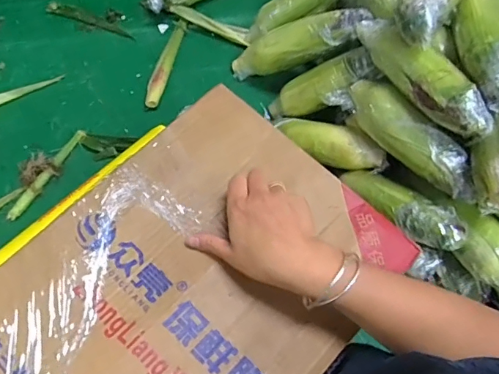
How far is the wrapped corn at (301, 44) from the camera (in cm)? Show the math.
Edges: (232, 68), (372, 15)
True span ≈ 23.5 cm
Span in the image = √((372 − 232)² + (68 − 15)²) = 150 px
Focal length ≈ 440 px
Depth = focal length × true span / span in the image = 440 × 23.5 / 150 = 68.9 cm
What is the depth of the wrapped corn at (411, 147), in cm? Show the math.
Edges: (349, 88), (474, 197)
True span ≈ 20.4 cm
Span in the image = √((474 − 349)² + (197 − 88)²) = 166 px
Depth = focal length × true span / span in the image = 440 × 20.4 / 166 = 54.1 cm
